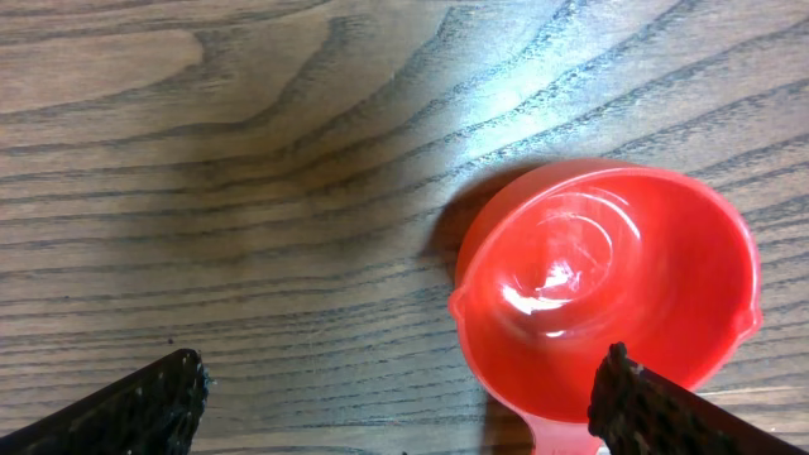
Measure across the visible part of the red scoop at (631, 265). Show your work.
Actual size ≈ 6.4 cm
Edge pixels: (471, 370), (728, 203)
Apparent size = √((728 - 471)² + (370 - 203)²) = 306 px
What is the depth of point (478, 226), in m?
0.105
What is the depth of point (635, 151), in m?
0.113
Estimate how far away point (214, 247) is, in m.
0.120
